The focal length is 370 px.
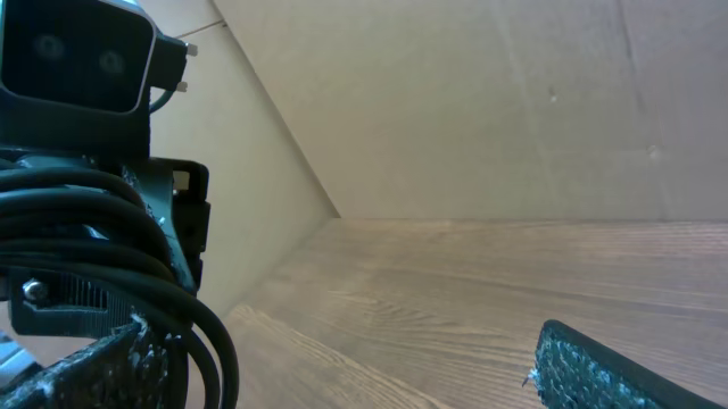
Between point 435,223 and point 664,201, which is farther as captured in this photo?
point 435,223

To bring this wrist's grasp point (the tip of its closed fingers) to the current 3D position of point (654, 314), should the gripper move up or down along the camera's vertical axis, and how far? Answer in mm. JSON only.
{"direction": "down", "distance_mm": 95}

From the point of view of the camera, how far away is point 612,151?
518mm

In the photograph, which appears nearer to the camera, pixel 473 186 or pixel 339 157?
pixel 473 186

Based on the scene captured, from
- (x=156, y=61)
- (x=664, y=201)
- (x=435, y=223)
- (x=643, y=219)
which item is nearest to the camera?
(x=156, y=61)

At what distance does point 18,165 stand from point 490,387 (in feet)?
1.598

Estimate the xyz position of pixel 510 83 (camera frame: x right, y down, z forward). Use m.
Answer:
(0.226, -0.180, 0.556)

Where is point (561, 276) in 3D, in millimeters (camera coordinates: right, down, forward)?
(293, 109, 536)

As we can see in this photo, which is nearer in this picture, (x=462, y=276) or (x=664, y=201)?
(x=664, y=201)

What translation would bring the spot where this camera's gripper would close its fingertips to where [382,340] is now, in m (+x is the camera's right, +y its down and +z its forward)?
(0.036, 0.194, 0.517)

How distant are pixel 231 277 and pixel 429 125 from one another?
0.660 metres

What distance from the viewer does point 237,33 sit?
0.956 meters

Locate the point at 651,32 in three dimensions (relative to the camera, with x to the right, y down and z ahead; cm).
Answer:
(33.0, -19.3, 41.5)

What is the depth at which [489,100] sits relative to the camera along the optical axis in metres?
0.594

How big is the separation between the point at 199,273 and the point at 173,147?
85.6cm

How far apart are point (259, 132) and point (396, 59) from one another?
1.782 feet

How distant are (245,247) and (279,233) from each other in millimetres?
110

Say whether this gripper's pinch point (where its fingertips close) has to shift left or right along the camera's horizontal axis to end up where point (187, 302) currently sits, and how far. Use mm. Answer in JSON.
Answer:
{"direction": "left", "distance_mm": 46}

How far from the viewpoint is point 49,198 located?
0.085m

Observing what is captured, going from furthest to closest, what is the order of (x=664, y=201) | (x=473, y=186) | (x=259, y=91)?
(x=259, y=91), (x=473, y=186), (x=664, y=201)

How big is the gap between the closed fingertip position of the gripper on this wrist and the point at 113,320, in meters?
0.078

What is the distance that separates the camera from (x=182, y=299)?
97mm

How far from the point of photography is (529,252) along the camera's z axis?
609mm

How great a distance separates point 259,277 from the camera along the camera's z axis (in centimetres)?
104.5

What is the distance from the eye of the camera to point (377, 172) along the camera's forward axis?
0.899m

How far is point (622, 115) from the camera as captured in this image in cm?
48.3

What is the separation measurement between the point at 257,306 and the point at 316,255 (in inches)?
7.97
